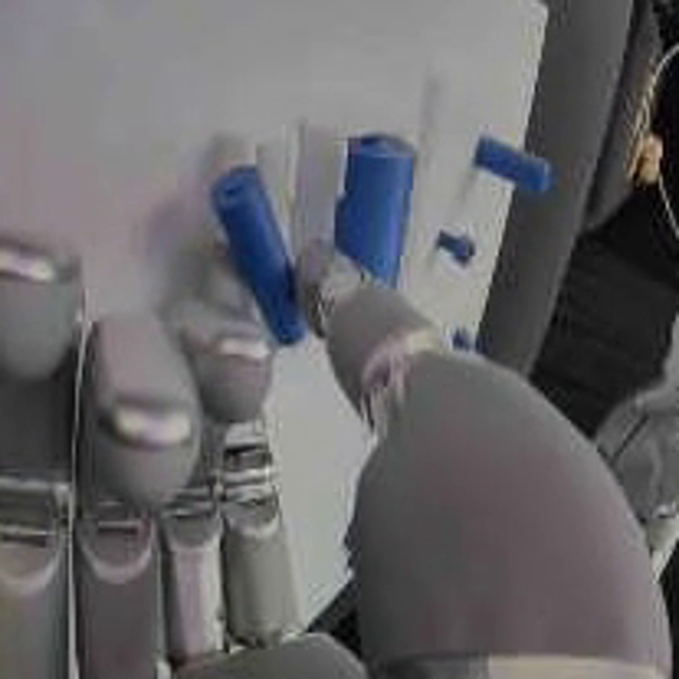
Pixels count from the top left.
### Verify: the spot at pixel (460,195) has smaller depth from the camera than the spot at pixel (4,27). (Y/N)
N

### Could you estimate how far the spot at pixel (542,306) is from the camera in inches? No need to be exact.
24in

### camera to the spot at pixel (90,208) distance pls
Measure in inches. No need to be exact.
4in

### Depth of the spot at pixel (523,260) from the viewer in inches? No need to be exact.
18in

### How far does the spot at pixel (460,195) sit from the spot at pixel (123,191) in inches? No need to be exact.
8in

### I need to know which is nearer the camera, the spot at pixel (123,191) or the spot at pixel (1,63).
the spot at pixel (1,63)

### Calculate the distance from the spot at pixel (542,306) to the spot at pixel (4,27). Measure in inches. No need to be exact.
26in

